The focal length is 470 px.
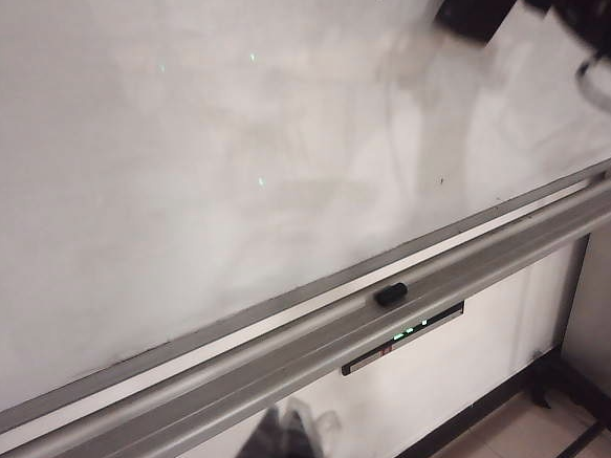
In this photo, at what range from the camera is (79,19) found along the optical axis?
28.0cm

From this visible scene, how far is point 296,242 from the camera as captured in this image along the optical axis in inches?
17.71

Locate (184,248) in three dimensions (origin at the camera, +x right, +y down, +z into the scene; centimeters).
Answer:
(-9.6, 1.6, 38.5)

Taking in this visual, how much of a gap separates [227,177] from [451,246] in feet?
1.057

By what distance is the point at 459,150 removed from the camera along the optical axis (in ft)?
1.736

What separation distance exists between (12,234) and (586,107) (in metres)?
0.680

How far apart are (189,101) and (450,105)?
0.279m

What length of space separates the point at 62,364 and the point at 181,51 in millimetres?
246

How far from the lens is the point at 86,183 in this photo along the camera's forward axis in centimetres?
32.1

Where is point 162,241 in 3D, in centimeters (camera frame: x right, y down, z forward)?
(-10.9, 1.0, 37.1)

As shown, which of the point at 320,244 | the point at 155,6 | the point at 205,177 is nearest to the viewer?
the point at 155,6

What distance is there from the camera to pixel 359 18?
1.255ft

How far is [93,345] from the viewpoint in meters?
0.375

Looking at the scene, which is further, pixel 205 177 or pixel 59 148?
pixel 205 177

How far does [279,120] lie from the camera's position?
0.382 m

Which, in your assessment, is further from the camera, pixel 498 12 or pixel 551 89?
pixel 551 89

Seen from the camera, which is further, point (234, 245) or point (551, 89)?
point (551, 89)

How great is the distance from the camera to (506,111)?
1.793 ft

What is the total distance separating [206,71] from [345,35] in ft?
0.394

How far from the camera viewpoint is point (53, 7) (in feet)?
0.889

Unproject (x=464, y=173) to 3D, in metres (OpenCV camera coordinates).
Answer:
(0.187, -0.065, 0.554)

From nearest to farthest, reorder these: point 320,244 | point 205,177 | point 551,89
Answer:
1. point 205,177
2. point 320,244
3. point 551,89

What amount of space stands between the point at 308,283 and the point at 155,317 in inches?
6.08
